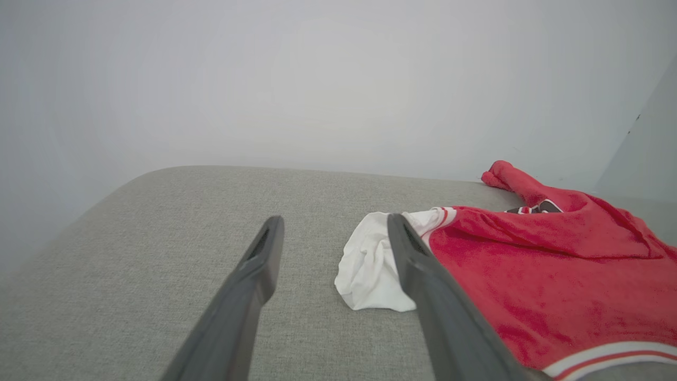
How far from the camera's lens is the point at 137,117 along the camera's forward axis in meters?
0.560

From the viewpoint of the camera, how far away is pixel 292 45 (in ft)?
1.610

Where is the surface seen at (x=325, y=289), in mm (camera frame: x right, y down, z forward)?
(-11, 96, 238)

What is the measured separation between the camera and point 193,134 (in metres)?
0.577

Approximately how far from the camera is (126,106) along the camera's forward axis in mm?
550

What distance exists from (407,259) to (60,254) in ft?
1.253

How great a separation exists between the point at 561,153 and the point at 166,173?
0.848m

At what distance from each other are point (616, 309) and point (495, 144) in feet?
1.468

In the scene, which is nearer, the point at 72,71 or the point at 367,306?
the point at 367,306

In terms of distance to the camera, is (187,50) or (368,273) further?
(187,50)

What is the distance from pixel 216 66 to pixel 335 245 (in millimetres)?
441

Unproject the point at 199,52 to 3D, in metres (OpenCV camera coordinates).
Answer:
(-0.264, -0.255, 0.496)

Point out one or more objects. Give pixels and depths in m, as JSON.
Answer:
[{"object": "pale wall", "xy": [318, 79], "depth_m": 0.521}]

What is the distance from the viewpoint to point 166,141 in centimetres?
58.5

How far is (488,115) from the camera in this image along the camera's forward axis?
0.562m

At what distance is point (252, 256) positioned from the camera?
81 mm

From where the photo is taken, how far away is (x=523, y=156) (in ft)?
2.006

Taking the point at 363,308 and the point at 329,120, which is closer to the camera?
the point at 363,308
